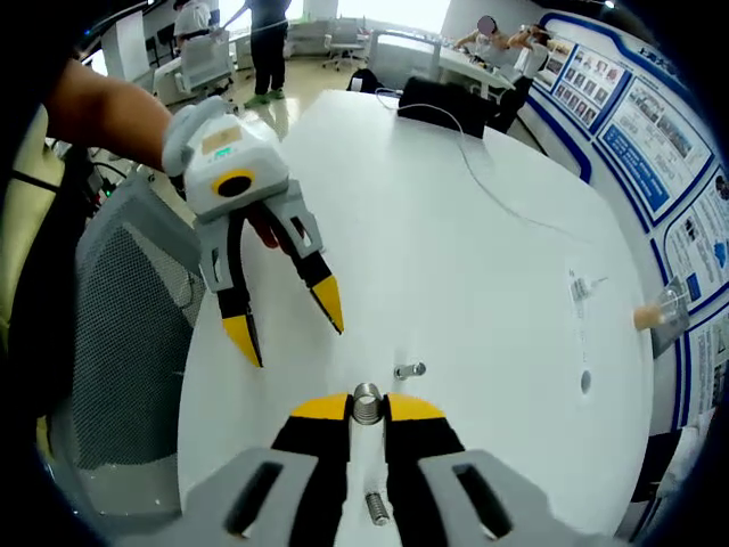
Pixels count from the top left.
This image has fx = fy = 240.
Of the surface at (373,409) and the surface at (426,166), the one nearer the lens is the surface at (373,409).
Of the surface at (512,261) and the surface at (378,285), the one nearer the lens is the surface at (378,285).
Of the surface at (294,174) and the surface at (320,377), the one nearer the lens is the surface at (320,377).
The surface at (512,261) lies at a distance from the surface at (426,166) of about 224 millimetres.
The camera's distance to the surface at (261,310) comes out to 250 millimetres.
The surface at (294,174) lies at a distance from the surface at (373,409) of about 351 millimetres.
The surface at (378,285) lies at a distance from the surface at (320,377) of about 124 millimetres.
